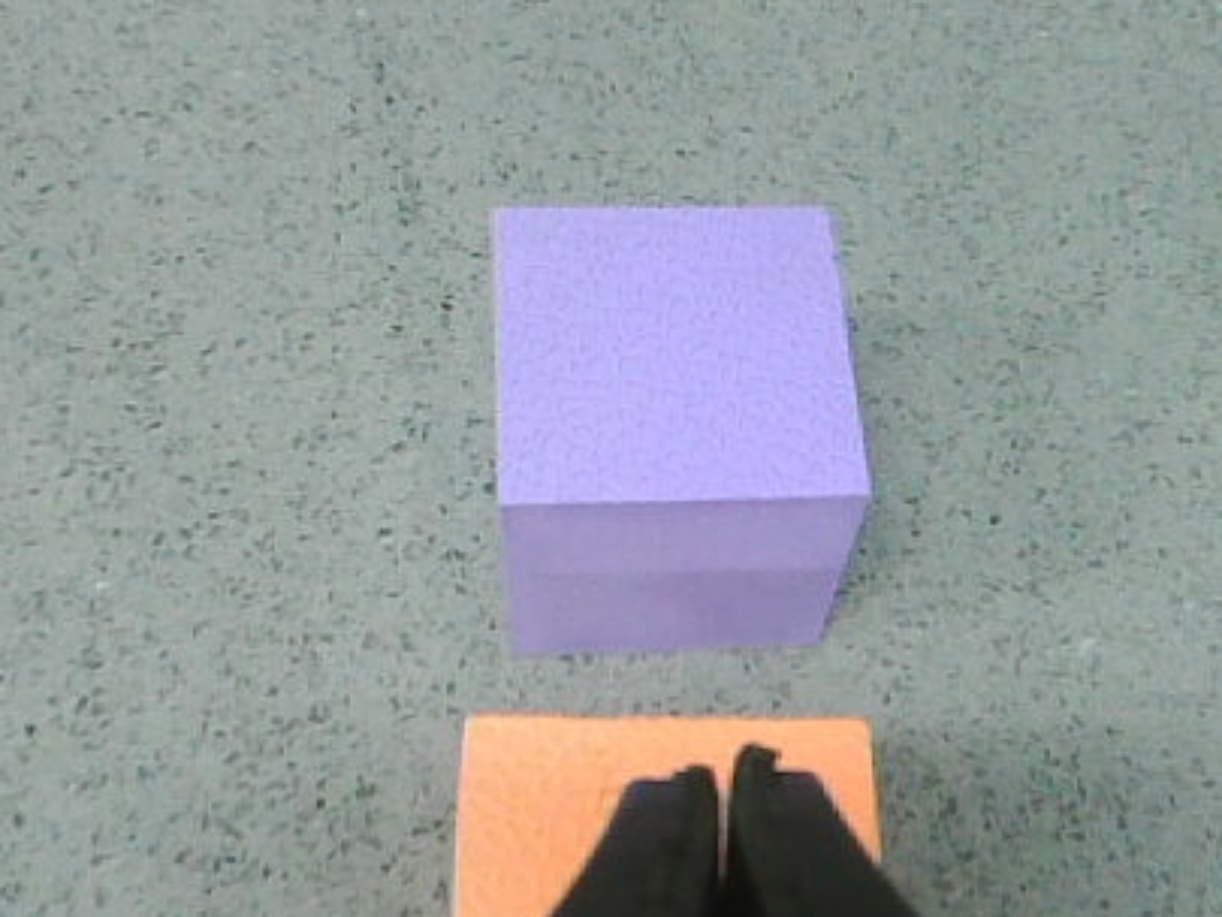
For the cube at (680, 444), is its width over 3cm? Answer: yes
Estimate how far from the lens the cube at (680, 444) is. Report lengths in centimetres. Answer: 24.3
